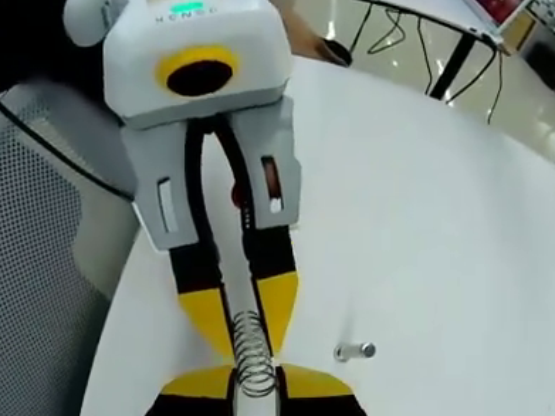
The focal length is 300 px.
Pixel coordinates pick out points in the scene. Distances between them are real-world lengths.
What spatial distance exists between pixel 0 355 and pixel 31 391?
5.0 centimetres

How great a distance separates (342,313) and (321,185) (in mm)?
136

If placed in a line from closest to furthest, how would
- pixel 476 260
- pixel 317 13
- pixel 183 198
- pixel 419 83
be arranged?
pixel 183 198, pixel 476 260, pixel 419 83, pixel 317 13

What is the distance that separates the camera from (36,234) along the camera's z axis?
7.37 inches

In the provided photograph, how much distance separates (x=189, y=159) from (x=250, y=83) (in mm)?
51

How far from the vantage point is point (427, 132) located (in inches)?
15.71

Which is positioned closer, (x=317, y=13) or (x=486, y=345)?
(x=486, y=345)

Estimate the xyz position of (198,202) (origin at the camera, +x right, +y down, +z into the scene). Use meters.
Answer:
(-0.038, -0.003, 0.143)

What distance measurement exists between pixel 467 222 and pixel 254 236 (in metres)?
0.315

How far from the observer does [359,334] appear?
0.816 ft

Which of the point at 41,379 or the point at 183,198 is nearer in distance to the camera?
the point at 183,198

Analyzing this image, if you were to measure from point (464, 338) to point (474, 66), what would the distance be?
9.536 ft

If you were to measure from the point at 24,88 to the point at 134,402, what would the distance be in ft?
0.886

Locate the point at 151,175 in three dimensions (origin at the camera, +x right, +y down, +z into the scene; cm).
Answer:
(-5.7, -1.6, 12.9)

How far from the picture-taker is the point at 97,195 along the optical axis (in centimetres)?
24.8

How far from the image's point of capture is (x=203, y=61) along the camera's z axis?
8.6cm

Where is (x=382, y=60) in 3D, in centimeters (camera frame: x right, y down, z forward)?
(73.1, -101.4, 179.6)

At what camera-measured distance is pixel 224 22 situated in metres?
0.079

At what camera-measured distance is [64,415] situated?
199 millimetres

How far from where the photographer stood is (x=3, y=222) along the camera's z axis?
0.157 m

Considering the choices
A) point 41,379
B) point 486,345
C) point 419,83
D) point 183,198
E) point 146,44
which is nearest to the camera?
point 146,44

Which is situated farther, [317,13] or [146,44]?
[317,13]

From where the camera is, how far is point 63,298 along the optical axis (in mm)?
212
